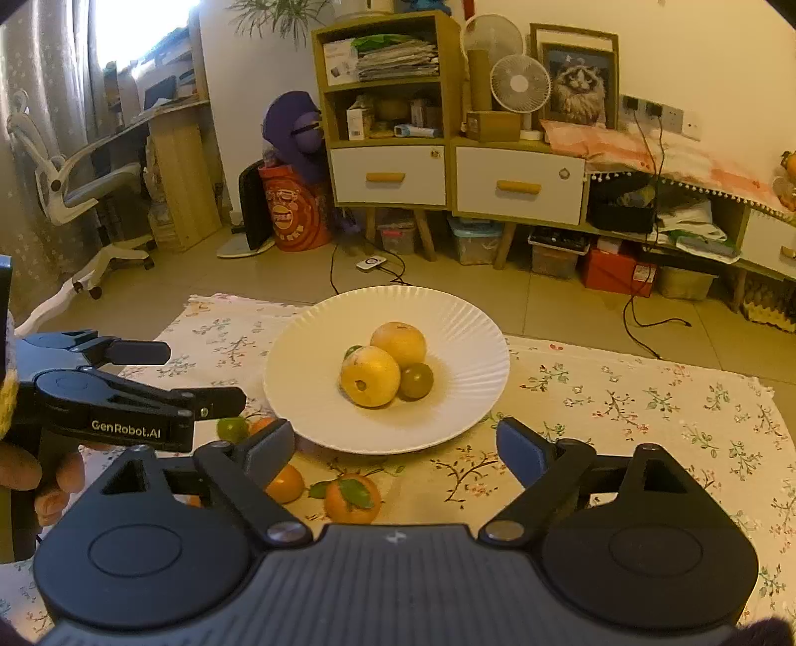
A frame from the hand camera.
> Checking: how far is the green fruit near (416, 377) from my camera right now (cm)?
30.7 cm
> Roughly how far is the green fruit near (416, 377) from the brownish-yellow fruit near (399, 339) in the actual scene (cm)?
3.8 cm
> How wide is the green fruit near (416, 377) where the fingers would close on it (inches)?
1.1 in
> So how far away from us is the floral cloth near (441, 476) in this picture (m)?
0.257 m
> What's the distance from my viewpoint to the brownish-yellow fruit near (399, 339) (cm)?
32.1 cm
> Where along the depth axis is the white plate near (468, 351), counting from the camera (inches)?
13.1 in
